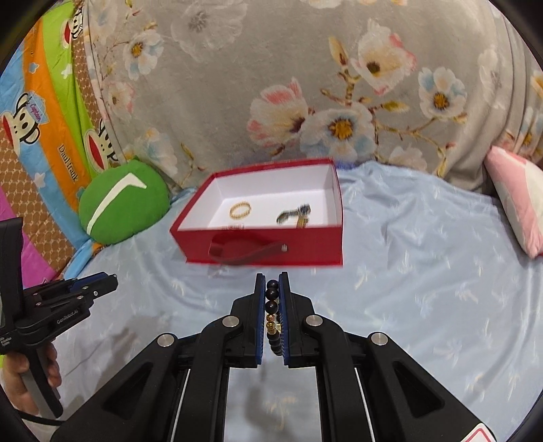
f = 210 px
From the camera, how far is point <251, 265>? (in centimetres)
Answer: 39.5
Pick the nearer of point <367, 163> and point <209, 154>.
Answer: point <367, 163>
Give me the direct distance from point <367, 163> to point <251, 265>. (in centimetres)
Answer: 42.3
